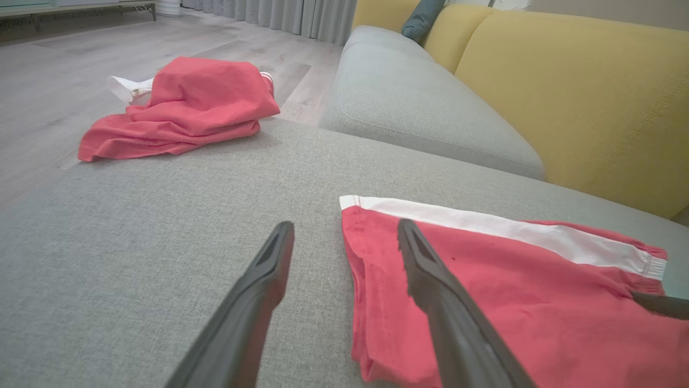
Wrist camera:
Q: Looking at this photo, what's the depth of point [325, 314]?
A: 0.174 metres
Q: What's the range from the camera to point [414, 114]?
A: 0.612 metres
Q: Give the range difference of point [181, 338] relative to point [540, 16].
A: -0.740 metres
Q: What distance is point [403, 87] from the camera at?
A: 0.735 metres
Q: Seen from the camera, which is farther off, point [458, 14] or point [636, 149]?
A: point [458, 14]
